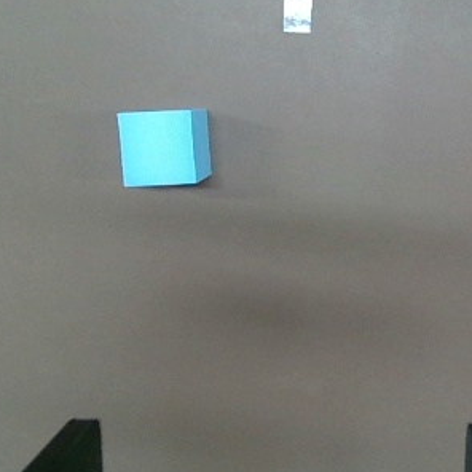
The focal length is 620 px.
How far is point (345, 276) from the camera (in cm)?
58.0
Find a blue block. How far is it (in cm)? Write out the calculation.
Location: (163, 142)
Edge pixels: (121, 150), (207, 145)
Size in the image = √((207 − 121)² + (150 − 145)²) = 86 px
Physical size ≈ 7.0 cm
Depth = focal length × physical size / size in the image = 620 × 7.0 / 86 = 50.5 cm
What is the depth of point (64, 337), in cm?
59.4
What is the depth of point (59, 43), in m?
0.543
